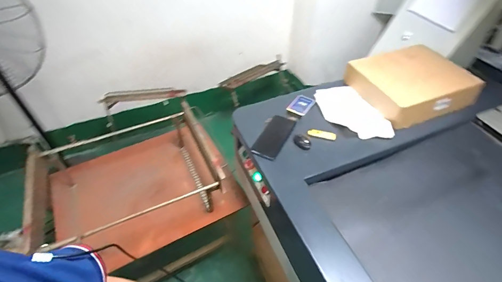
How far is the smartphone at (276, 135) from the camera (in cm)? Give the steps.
Opposite edges: (286, 117), (260, 156)
Physical size across the view ~ 13.5 cm
Size in pixels = sqrt((286 - 260)**2 + (156 - 117)**2) = 47 px
Focal length ~ 300 px
Depth = focal length * physical size / size in pixels = 300 * 13.5 / 47 = 86.2 cm
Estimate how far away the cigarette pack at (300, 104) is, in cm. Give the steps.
Opposite edges: (286, 109), (315, 100)
Physical size across the view ~ 9.7 cm
Size in pixels = sqrt((315 - 286)**2 + (109 - 100)**2) = 30 px
Depth = focal length * physical size / size in pixels = 300 * 9.7 / 30 = 97.0 cm
